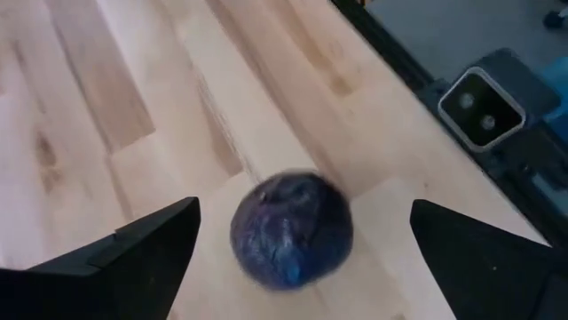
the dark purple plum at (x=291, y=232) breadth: 6 cm
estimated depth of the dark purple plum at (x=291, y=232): 13 cm
